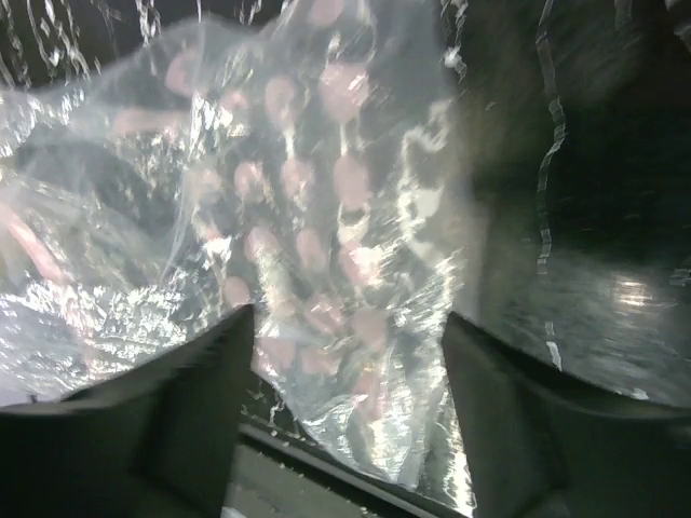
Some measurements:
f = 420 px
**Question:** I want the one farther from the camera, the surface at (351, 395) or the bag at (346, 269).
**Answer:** The surface at (351, 395)

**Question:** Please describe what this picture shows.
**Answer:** The picture shows two dark, blurry gripper fingers in front of crumpled transparent plastic with pink spots, which lies on a glossy black surface.

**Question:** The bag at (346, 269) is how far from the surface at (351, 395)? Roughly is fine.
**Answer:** 4 inches

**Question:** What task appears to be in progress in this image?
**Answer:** The gripper appears to be positioned to grasp a piece of clear plastic packaging.

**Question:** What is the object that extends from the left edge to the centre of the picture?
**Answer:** A crumpled clear plastic bag with pink spots

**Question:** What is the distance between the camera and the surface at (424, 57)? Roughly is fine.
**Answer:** 7 inches

